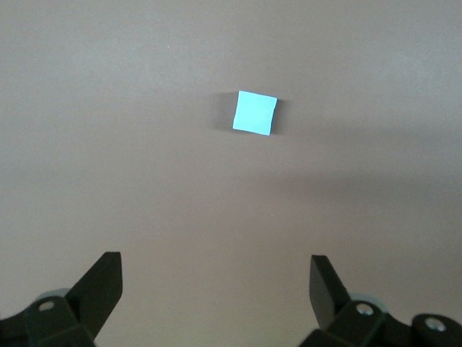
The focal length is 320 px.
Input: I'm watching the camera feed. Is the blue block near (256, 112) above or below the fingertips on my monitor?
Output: Above
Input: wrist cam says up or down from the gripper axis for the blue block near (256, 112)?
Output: Up
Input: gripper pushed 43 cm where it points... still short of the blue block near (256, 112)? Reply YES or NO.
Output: NO
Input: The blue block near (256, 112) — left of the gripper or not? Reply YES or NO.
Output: NO
